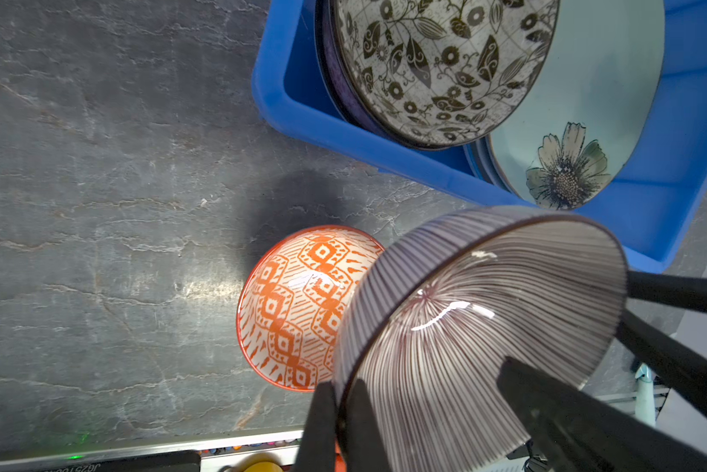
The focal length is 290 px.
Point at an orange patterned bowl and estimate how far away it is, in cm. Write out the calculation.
Location: (304, 279)
Endpoints: (267, 380), (330, 225)
Size in the image = √((330 - 267)² + (380 - 225)²) = 167 px
Actual size ≈ 11.0 cm
Distance = focal length × actual size / size in the image = 290 × 11.0 / 167 = 19.1 cm
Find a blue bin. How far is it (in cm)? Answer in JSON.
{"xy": [648, 202], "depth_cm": 26.3}
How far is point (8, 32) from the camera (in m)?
0.160
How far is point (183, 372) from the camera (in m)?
0.239
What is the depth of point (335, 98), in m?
0.162
